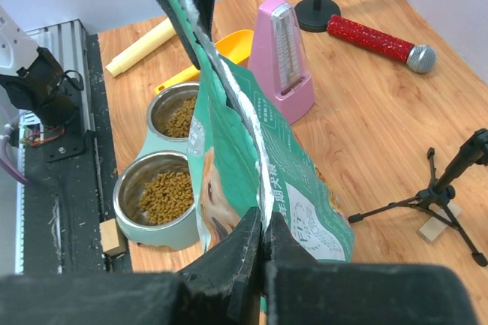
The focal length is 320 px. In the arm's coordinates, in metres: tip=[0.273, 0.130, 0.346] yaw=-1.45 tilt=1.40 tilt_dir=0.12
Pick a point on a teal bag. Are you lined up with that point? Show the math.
Teal bag: pixel (252, 168)
Where the gripper would land, going straight down: (275, 314)
Gap right in the image ~ -0.007 m
Gap up in the image ~ 0.023 m
Image right, in the arm's axes = (cos(yaw), sin(yaw)) = (cos(-1.45), sin(-1.45)) = (0.121, -0.993)
Image up, in the arm's axes = (-sin(yaw), cos(yaw)) = (0.993, 0.121)
Move = gap right * image right + gap up * image up = -0.007 * (0.121, -0.993) + 0.023 * (0.993, 0.121) = (0.022, 0.010) m
Target = tip + move = (0.273, 0.130) + (0.022, 0.010) = (0.295, 0.140) m
Length of the move = sqrt(0.022**2 + 0.010**2) = 0.024 m
Lined up (within 0.02 m)? 0.024 >= 0.02, so no
